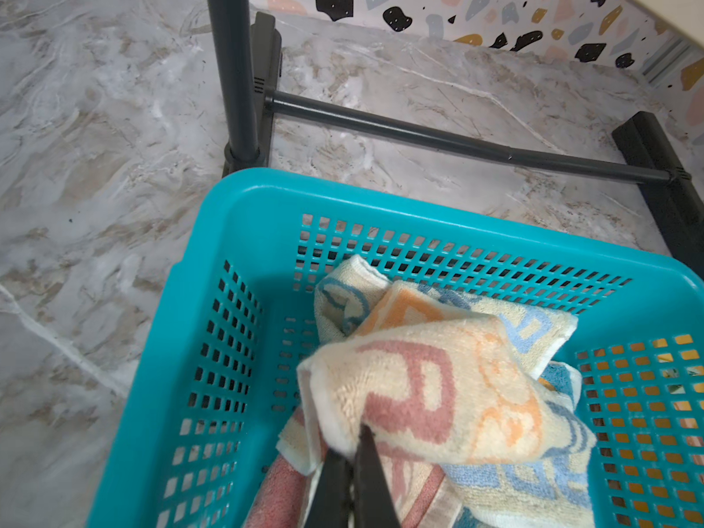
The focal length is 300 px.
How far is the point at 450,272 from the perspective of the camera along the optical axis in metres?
0.21

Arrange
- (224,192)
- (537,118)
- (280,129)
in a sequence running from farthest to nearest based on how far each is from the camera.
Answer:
(537,118) → (280,129) → (224,192)

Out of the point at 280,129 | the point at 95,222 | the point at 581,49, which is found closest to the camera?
the point at 95,222

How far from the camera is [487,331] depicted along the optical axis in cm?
14.7

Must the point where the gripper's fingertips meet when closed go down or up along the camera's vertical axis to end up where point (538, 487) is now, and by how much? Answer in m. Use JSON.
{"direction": "down", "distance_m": 0.067}

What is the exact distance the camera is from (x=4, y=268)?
204 millimetres

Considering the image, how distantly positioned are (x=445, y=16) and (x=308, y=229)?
1.607 ft

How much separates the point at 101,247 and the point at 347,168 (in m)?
0.23

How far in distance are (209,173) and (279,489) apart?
243mm

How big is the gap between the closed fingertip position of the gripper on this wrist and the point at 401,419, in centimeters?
2.0

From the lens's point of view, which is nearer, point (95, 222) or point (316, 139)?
point (95, 222)

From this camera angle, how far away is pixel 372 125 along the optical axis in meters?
0.31

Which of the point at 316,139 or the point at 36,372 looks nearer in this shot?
the point at 36,372

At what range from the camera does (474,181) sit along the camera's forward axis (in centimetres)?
35.9

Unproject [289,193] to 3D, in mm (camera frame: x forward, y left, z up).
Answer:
(164, 34, 36)

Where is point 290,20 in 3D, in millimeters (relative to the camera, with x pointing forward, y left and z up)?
(401, 81, 301)

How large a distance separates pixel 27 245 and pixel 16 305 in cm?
4.3

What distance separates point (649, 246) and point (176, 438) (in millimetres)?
545

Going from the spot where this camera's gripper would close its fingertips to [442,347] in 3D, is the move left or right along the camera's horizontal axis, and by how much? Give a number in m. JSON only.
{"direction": "right", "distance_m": 0.040}

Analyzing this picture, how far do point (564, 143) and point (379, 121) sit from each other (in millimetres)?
313

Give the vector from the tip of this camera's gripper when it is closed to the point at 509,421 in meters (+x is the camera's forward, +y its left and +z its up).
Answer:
(0.032, -0.069, -0.010)

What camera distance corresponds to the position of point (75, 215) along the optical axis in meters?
0.23

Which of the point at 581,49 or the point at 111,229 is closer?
the point at 111,229

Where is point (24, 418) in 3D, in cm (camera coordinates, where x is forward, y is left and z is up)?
(17.4, 20.0, -8.8)

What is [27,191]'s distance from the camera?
0.23 meters

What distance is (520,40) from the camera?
535 millimetres

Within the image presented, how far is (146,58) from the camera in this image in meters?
0.31
